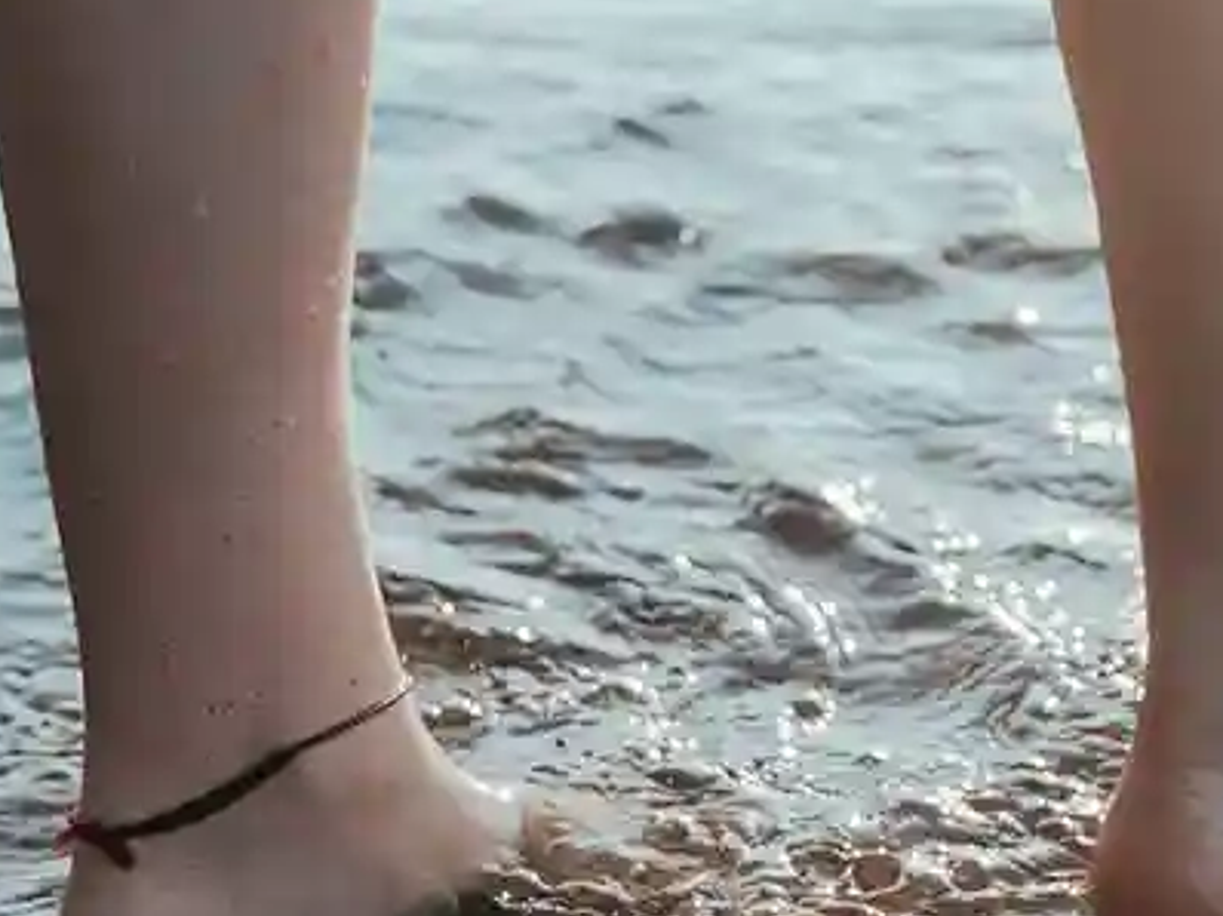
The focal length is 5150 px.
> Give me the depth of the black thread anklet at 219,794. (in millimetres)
I'd estimate 1182 millimetres.
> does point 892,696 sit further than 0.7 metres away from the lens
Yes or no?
yes
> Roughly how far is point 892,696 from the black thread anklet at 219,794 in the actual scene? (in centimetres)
Around 23.6 centimetres.
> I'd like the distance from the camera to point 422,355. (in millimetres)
Approximately 1648 millimetres.
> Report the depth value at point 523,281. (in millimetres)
Its depth is about 1716 millimetres.
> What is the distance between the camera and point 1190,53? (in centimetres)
113.5 centimetres.
